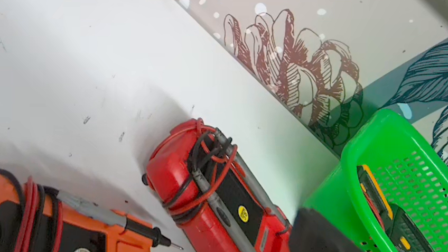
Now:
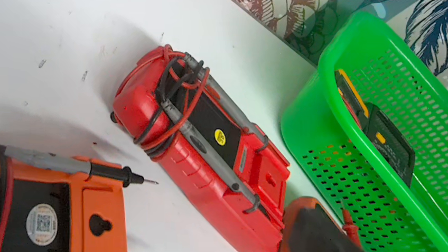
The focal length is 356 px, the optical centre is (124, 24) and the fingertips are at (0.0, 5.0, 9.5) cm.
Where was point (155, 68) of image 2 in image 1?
[188, 138]
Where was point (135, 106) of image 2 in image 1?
[168, 172]
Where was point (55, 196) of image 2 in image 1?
[94, 243]
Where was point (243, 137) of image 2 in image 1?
[265, 218]
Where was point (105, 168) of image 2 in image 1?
[138, 225]
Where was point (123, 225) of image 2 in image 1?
out of view
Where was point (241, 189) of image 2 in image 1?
out of view
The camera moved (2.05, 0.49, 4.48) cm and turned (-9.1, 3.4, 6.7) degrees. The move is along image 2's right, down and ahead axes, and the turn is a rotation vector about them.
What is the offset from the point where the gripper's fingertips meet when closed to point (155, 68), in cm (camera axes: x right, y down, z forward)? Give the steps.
Match in image 1: (188, 138)
Lens distortion: small, but non-square pixels can throw off triangulation
Depth by eye ≈ 29.2 cm
Right of the camera ≈ 2.5 cm
Down from the camera ≈ 3.4 cm
Offset = (right, down, depth) - fingertips = (2.5, 3.4, 29.2) - (0.0, 5.0, 9.5) = (2.5, -1.6, 19.7) cm
Between the fingers? no
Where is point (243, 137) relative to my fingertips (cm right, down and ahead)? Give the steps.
Match in image 1: (265, 218)
Lens distortion: small
With the camera's turn undone = (265, 218) rotated by (9.1, -3.4, -6.7) degrees = (249, 132)
Disparity in x = 249 - 243 = 6 px, too small to triangulate
Depth by eye ≈ 31.5 cm
Right of the camera ≈ 10.5 cm
Down from the camera ≈ 9.4 cm
Offset = (right, down, depth) - fingertips = (10.5, 9.4, 31.5) - (0.0, 5.0, 9.5) = (10.5, 4.4, 22.0) cm
Between the fingers? no
